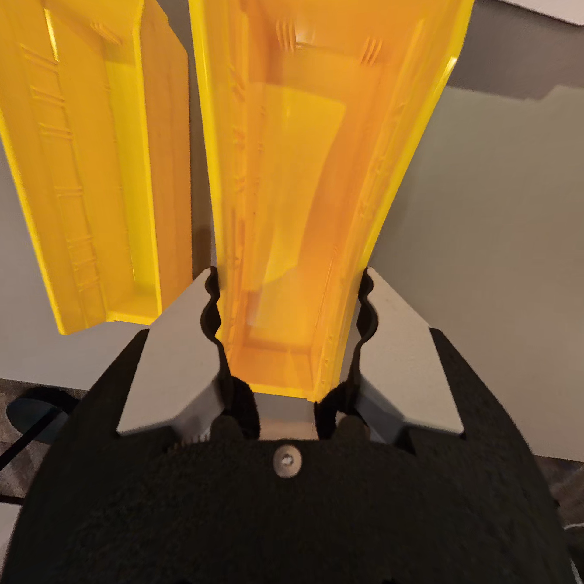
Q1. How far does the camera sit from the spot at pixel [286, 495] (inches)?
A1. 1.8 in

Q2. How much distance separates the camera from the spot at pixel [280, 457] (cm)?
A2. 5.2 cm

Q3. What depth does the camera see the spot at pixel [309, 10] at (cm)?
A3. 14.3 cm

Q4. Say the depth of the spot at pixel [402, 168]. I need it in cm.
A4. 11.8 cm

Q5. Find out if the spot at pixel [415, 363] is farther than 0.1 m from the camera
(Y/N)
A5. N

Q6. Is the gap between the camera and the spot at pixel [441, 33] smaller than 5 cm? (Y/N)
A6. N

